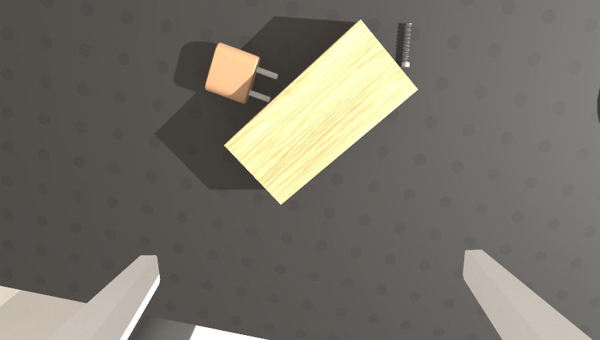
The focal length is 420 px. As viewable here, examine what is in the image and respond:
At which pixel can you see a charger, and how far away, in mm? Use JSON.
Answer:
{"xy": [235, 74], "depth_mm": 325}

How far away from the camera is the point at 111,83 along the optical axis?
0.35m

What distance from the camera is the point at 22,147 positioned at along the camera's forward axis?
369 millimetres

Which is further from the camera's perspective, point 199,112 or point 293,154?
point 199,112

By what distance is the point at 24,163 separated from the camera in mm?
373

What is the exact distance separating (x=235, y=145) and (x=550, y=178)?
26.2 centimetres

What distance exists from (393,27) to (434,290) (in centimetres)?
23.5

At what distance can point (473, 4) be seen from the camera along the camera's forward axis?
0.32 m

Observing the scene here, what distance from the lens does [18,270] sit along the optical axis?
1.327 ft

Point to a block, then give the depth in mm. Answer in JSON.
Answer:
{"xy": [321, 112], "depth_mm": 311}

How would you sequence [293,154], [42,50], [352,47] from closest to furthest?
[352,47] → [293,154] → [42,50]

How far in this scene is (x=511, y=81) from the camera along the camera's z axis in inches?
13.13

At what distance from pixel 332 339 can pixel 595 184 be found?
0.27 m

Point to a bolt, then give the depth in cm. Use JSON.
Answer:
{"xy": [405, 61], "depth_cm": 32.9}

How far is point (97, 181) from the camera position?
375mm

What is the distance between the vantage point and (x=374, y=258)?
1.256 ft

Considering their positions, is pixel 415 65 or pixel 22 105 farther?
pixel 22 105

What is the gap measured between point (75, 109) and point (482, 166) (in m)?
0.35

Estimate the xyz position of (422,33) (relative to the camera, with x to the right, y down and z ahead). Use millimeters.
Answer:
(95, -105, 327)

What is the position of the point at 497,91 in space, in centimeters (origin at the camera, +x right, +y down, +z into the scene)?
(15.7, -6.3, 33.6)
